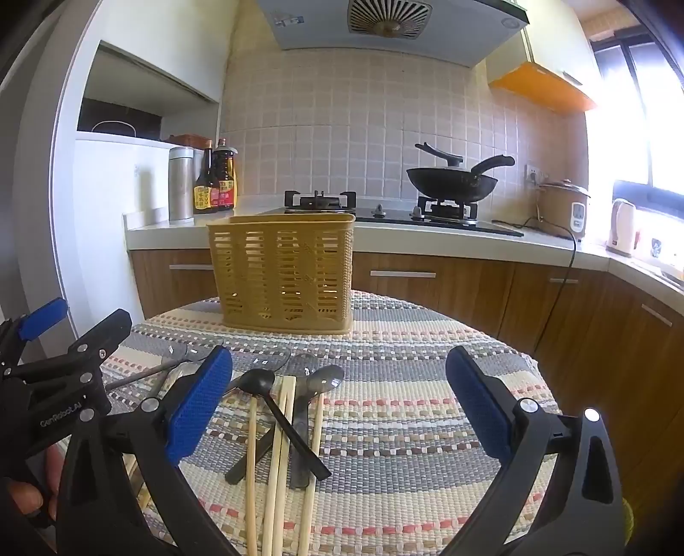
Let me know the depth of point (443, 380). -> Point (443, 380) lies at roughly 246 mm from the camera.
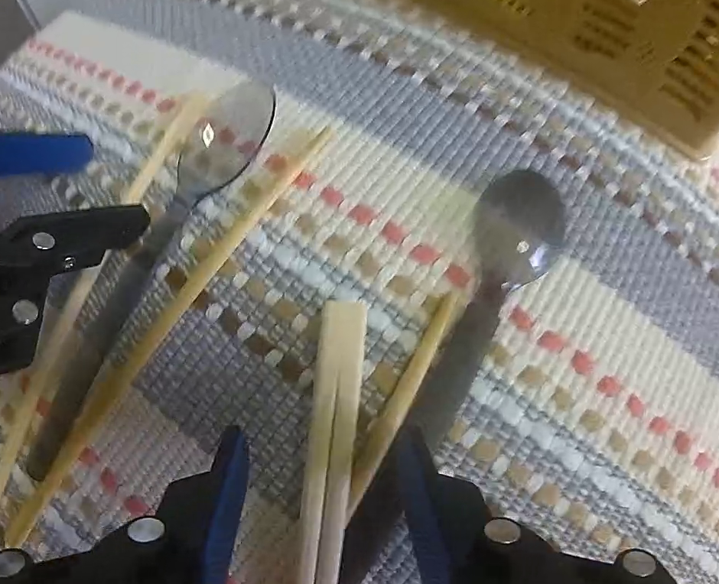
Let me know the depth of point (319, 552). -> Point (319, 552) lies at roughly 123 mm from the camera.
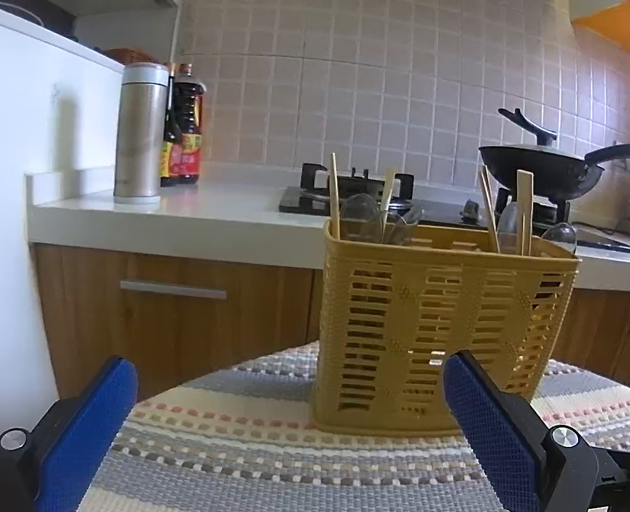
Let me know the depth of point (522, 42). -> Point (522, 42) lies at roughly 913 mm from the camera.
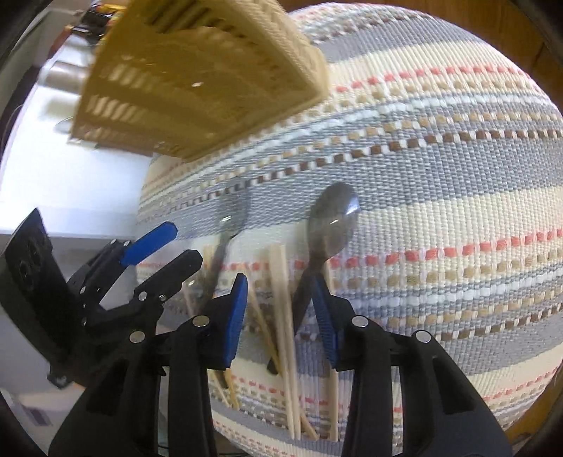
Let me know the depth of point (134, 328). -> Point (134, 328) lies at roughly 103 mm from the camera.
